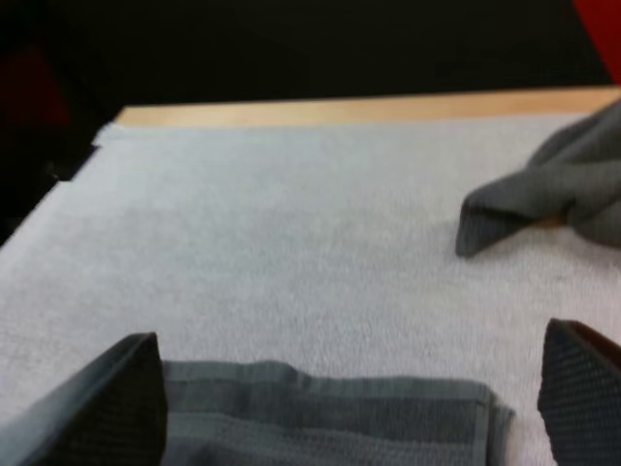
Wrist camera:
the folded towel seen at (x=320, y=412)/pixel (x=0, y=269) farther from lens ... Pixel (x=0, y=269)
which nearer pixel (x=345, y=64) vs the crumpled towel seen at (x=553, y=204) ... The crumpled towel seen at (x=553, y=204)
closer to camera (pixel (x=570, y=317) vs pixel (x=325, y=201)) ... Pixel (x=570, y=317)
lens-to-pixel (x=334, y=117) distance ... 671 mm
